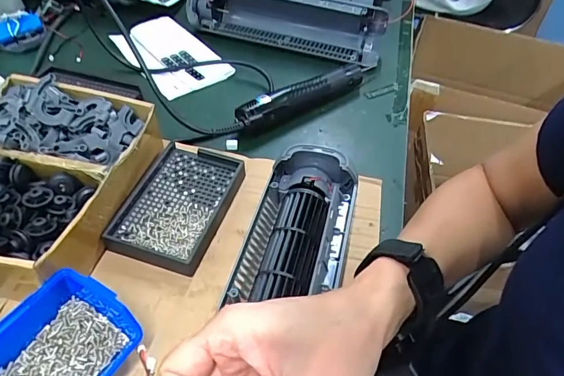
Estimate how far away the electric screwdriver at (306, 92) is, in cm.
57.9
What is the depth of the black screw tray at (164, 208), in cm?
43.7
